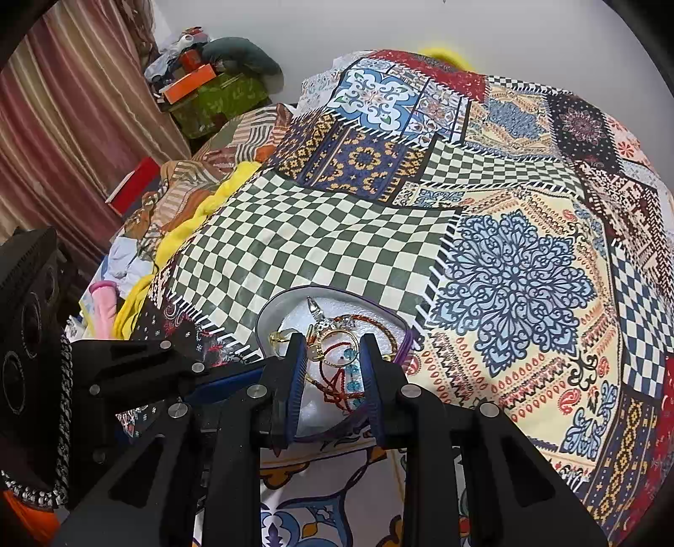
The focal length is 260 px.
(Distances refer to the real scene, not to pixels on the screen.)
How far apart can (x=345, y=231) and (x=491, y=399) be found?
0.583ft

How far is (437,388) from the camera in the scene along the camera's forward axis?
13.9 centimetres

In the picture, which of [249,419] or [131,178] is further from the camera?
[131,178]

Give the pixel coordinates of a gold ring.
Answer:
(337, 337)

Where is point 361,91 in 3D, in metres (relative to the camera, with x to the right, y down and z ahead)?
(0.051, -0.288, 0.324)

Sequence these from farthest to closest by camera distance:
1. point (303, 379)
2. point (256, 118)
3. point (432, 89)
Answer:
point (256, 118)
point (432, 89)
point (303, 379)

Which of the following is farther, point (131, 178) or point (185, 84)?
point (185, 84)

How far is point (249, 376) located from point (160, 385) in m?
0.049

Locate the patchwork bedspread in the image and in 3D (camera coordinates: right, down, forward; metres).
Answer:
(295, 236), at (-0.031, -0.040, 0.242)

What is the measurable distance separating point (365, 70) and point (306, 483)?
0.516 metres

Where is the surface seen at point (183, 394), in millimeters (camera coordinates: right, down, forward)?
(-72, 57, 105)

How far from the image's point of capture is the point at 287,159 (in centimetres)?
30.0

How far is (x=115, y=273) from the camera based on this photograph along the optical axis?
1.886 ft

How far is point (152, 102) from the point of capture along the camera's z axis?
1.051 meters

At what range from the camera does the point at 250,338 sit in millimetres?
208

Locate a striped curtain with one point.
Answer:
(63, 105)

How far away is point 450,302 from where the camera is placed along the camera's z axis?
0.533 feet

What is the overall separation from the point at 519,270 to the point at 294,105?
0.811m

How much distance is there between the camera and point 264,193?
0.294 m

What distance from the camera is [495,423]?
5.6 cm
